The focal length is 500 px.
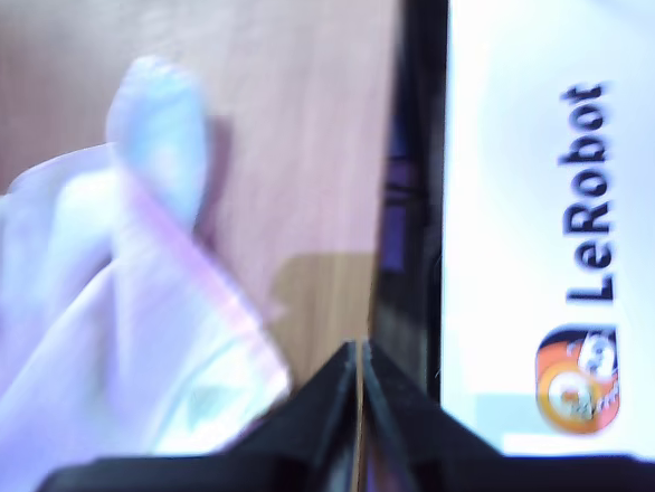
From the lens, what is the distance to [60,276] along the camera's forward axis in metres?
0.299

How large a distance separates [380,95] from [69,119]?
0.687 ft

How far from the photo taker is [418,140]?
281mm

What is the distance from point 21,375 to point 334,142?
217 mm

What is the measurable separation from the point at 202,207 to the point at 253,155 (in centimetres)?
4.3

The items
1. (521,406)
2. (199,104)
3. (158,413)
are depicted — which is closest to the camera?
(521,406)

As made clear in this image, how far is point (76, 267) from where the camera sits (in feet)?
0.998

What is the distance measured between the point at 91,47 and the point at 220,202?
0.526ft

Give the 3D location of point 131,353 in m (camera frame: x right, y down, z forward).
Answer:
(-0.109, 0.060, 0.287)

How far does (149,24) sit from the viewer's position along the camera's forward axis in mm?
347

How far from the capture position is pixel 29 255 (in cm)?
29.9

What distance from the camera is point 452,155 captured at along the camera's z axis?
0.901 ft

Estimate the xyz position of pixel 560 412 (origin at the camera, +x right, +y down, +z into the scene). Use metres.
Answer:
(0.107, 0.076, 0.231)

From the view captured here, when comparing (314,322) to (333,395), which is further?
(314,322)

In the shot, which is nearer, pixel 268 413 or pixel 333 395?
pixel 333 395

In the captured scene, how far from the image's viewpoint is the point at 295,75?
1.012ft

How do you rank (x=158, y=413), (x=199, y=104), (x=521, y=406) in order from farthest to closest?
(x=199, y=104) > (x=158, y=413) > (x=521, y=406)

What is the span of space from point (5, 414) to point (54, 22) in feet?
0.882

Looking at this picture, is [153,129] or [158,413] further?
[153,129]

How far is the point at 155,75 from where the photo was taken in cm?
32.5

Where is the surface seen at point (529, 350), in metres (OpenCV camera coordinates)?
(0.097, 0.050, 0.240)

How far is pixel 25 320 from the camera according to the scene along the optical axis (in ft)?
0.945

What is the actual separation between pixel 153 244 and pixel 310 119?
11.9 cm
